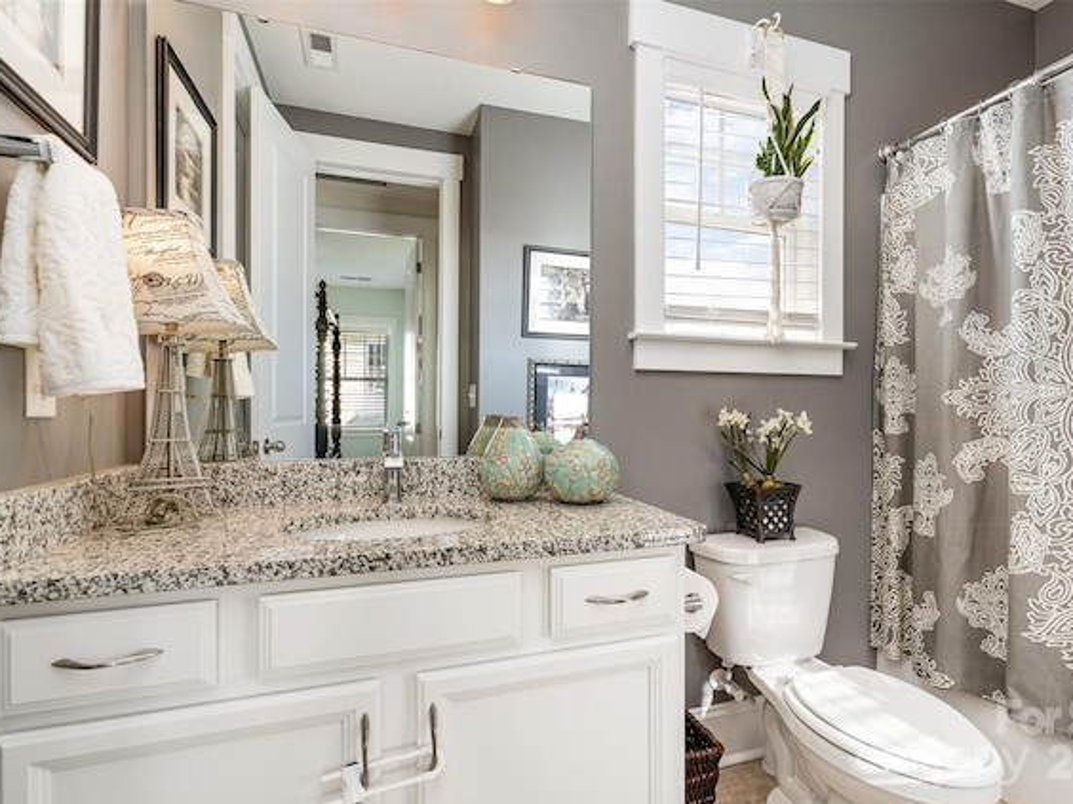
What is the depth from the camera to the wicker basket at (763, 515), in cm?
168.8
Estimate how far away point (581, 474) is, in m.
1.370
